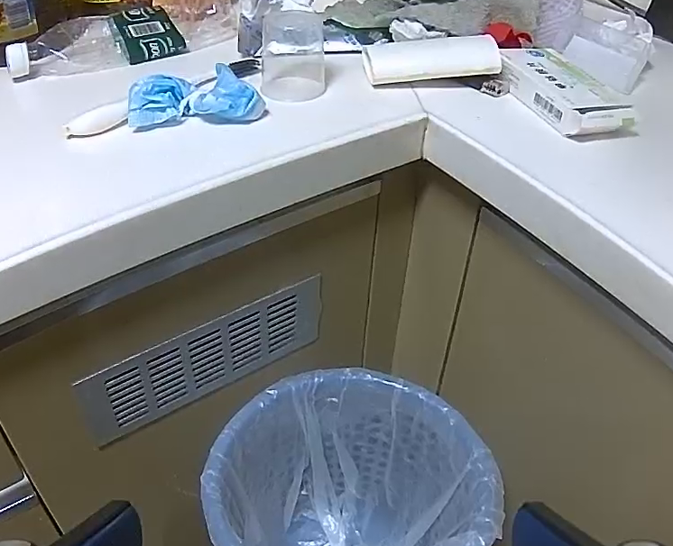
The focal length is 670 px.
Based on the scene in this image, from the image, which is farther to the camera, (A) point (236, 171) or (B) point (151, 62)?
(B) point (151, 62)

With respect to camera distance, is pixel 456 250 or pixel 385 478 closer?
pixel 456 250

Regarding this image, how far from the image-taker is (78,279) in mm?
401

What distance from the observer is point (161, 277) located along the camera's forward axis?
0.47 metres

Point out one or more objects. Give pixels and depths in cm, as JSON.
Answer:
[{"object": "white countertop", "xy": [57, 211], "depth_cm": 40.5}, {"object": "pale blue plastic liner", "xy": [352, 477], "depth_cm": 68.0}]

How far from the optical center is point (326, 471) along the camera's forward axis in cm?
67.4

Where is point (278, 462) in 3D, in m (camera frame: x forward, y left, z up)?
(0.634, 0.057, -0.183)

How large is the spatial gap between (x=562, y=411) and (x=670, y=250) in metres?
0.18

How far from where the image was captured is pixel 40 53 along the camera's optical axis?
1.868 ft

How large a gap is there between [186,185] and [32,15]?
1.034 feet

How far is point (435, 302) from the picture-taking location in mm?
635

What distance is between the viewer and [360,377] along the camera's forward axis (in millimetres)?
621

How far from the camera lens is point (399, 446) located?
25.19 inches

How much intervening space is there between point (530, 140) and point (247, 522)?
411 millimetres

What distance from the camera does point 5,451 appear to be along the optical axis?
458 mm

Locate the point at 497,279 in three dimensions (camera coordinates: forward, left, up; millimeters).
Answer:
(549, -133, -4)

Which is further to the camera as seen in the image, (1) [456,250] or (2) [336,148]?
(1) [456,250]

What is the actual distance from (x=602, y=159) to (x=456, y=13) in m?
0.21
